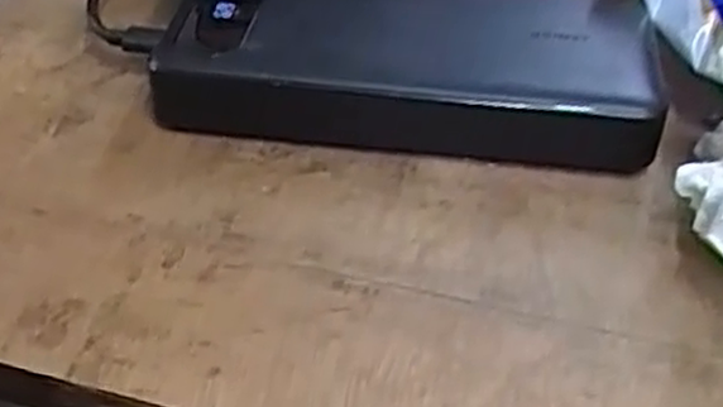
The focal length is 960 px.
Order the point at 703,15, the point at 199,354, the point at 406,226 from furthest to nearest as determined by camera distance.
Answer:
the point at 703,15 > the point at 406,226 > the point at 199,354

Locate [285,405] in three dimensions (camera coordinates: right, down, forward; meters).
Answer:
(-0.018, 0.046, 0.220)

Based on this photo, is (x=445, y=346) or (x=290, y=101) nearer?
(x=445, y=346)

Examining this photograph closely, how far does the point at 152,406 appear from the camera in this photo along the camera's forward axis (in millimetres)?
220

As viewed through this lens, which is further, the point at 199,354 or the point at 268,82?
the point at 268,82

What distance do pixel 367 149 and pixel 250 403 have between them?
0.101 meters

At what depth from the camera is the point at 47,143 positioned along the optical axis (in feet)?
0.962

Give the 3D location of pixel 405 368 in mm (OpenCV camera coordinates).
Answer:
(10, 39, 229)

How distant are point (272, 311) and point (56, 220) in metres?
0.071

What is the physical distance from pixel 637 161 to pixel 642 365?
75 millimetres

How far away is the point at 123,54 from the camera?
0.324 m

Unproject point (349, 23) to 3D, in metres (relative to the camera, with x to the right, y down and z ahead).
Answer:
(-0.004, -0.058, 0.306)

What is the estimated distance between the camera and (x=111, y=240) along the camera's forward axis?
0.849 feet

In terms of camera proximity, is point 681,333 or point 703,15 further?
point 703,15

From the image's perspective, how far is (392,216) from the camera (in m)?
0.272

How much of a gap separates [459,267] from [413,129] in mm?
50

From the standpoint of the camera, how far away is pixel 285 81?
28.4 cm

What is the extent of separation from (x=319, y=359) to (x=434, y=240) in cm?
5.3

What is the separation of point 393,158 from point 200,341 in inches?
3.53

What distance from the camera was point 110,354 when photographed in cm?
23.0

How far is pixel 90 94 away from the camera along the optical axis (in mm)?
315

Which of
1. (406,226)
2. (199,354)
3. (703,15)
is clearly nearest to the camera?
(199,354)

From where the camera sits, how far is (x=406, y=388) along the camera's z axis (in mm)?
225
